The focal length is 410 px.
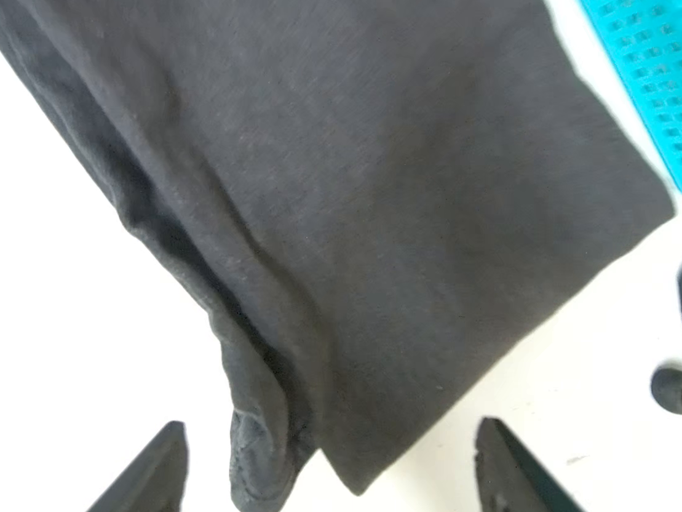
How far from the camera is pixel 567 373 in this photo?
0.900ft

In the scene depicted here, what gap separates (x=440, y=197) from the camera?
0.594 feet

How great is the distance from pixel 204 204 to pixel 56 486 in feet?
0.403

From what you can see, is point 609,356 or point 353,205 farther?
point 609,356

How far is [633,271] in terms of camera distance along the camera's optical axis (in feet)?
0.958

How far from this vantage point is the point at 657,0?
20.3cm

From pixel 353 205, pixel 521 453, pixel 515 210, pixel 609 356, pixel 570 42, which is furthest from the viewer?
pixel 609 356

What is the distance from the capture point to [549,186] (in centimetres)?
18.9

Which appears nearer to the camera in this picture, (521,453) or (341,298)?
(521,453)

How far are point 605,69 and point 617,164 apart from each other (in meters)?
0.112

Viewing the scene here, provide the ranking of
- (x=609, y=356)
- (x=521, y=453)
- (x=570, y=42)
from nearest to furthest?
(x=521, y=453) < (x=570, y=42) < (x=609, y=356)

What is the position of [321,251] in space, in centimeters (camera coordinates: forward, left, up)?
(16.7, 0.8, 0.2)

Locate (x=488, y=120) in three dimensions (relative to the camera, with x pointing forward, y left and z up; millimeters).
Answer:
(178, -64, 56)

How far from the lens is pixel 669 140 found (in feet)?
0.844

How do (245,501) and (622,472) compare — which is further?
(622,472)

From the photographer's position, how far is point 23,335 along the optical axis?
0.160 m

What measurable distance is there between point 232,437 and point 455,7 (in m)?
0.191

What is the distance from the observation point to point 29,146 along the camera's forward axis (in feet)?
0.501

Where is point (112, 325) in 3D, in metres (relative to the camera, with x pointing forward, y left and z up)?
(0.171, 0.095, -0.026)

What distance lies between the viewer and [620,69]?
0.249m

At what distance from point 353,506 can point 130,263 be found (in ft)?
0.515

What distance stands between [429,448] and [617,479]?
0.511 feet

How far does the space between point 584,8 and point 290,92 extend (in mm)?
205
